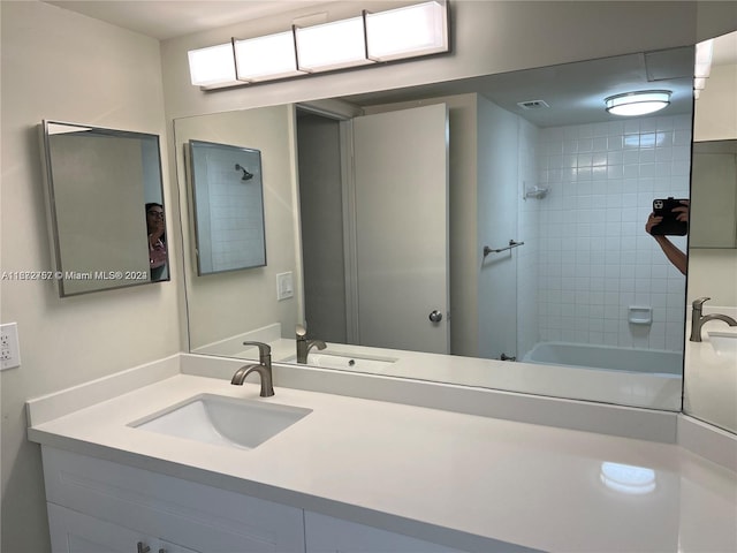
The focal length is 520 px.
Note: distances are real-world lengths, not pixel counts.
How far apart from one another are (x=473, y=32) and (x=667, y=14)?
48cm

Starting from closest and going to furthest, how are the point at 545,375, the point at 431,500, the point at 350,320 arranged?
the point at 431,500 < the point at 545,375 < the point at 350,320

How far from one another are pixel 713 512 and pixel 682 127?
87 cm

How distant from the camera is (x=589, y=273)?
1.45m

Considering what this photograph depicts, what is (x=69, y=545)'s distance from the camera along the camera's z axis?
5.18ft

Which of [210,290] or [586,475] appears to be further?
[210,290]

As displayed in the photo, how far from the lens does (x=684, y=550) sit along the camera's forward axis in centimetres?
93

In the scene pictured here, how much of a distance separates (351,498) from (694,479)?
0.76 m

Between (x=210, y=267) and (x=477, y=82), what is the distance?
1193mm

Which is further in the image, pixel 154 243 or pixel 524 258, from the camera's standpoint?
pixel 154 243

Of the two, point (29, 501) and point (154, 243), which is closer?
point (29, 501)

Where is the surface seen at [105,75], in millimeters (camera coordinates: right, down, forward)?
(-884, -675, 1764)

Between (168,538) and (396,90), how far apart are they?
1.42 metres

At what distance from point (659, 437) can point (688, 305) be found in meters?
0.34

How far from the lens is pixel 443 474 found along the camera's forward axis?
120 centimetres

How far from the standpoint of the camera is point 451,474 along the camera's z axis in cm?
120

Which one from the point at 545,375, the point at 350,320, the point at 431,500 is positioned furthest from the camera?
the point at 350,320

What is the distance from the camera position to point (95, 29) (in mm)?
1722

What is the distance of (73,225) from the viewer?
1.64 m

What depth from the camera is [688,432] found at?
4.27 ft

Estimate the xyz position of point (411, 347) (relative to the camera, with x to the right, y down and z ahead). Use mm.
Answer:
(142, 233, 1726)

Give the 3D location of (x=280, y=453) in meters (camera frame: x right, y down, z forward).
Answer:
(-0.22, 0.45, 1.32)

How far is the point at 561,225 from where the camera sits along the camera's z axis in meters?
1.47
